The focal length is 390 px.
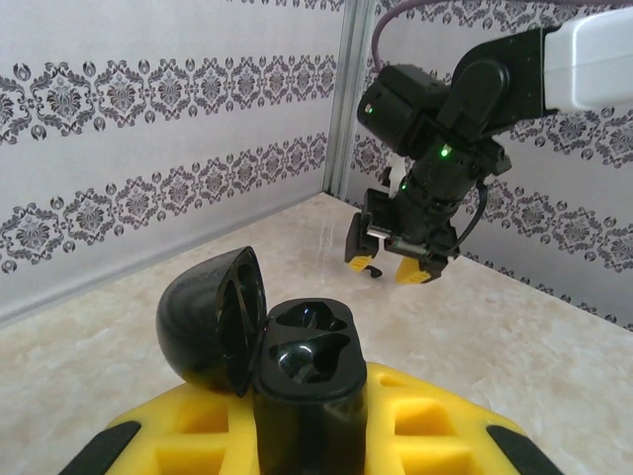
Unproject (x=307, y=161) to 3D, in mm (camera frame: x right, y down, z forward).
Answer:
(-5, -146, 720)

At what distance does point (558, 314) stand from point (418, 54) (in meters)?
0.43

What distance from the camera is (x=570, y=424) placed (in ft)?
1.18

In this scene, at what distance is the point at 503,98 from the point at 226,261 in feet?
0.87

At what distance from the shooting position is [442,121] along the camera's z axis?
303mm

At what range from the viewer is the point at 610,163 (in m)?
0.49

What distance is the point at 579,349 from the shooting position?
44.4 centimetres

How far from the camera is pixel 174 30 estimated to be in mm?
439

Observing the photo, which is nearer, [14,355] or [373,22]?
[14,355]

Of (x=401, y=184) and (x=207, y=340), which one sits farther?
(x=401, y=184)

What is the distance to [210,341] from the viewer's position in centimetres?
6.1

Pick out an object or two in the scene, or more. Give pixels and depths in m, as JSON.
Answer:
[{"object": "black charging case", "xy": [307, 346], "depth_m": 0.078}]

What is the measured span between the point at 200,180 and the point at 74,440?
0.35 meters

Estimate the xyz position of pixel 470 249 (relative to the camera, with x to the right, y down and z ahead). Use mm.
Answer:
(272, 15, 659)

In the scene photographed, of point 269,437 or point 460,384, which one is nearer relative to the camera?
point 269,437

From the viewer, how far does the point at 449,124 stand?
29.9 cm

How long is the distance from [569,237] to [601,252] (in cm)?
4.4

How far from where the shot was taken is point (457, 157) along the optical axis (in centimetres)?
31.9
